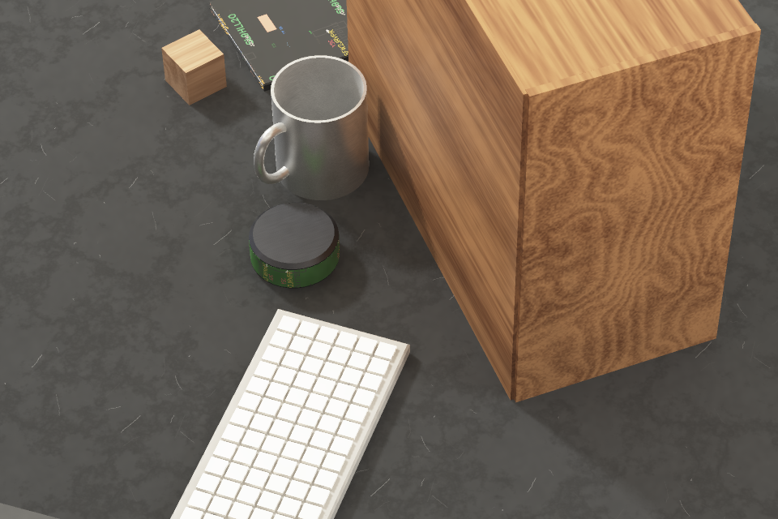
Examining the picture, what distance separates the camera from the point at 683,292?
206.0 centimetres

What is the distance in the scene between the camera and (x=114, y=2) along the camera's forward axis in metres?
2.45

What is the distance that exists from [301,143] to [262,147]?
0.125ft

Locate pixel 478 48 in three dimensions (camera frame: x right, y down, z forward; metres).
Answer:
(0.073, -0.171, 1.875)

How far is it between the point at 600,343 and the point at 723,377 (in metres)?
0.12

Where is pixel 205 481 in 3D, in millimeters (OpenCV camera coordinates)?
(-160, 193, 2011)

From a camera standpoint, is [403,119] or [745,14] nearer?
[745,14]

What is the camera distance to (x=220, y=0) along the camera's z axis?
2432mm

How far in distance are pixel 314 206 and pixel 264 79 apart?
20.8 centimetres

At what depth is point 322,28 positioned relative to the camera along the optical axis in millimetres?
2401

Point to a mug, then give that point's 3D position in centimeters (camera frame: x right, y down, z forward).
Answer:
(314, 144), at (-7.1, -10.9, 219.5)

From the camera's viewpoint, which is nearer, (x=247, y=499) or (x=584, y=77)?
(x=584, y=77)

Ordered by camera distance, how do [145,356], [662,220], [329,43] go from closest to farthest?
[662,220]
[145,356]
[329,43]

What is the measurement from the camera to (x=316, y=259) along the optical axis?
215.7 centimetres

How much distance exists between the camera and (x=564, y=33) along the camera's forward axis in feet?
6.05

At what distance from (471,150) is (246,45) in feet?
1.57

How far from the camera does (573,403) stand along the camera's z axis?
2.08m

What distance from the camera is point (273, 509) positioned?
1.99 meters
